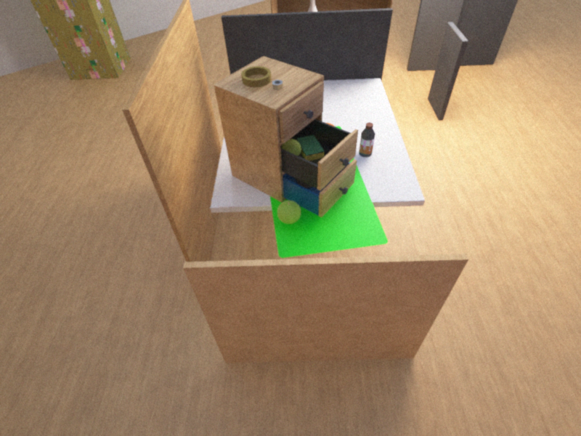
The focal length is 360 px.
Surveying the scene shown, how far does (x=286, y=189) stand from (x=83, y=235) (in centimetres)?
142.3

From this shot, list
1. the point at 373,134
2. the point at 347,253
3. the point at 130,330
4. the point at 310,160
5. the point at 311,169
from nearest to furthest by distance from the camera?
the point at 311,169 → the point at 310,160 → the point at 373,134 → the point at 130,330 → the point at 347,253

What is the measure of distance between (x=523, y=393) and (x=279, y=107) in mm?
1448

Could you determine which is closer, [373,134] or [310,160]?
[310,160]

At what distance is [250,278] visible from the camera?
1.081m

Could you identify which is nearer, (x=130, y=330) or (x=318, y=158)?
(x=318, y=158)

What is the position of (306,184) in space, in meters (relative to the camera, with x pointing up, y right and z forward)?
(0.124, 0.062, 1.371)

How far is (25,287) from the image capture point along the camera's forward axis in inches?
73.25

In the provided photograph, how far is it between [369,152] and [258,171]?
0.482 metres

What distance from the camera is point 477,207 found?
2.124 metres

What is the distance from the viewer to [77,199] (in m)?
2.289

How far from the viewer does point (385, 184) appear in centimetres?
139.1

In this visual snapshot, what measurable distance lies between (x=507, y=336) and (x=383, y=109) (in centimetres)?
116.5

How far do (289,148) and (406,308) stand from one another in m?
0.671

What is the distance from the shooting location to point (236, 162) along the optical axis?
1371 mm

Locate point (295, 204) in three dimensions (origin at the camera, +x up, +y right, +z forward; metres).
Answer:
(0.046, 0.019, 1.237)

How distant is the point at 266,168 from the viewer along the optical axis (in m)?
1.268

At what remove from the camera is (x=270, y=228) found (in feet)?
6.793

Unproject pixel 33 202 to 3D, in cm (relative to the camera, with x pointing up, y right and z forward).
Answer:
(9.8, -161.2, 228.4)

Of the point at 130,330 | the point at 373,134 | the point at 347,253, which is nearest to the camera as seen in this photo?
the point at 373,134

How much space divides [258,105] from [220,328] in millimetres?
791

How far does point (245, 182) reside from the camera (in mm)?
1419

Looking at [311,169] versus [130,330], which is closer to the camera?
[311,169]
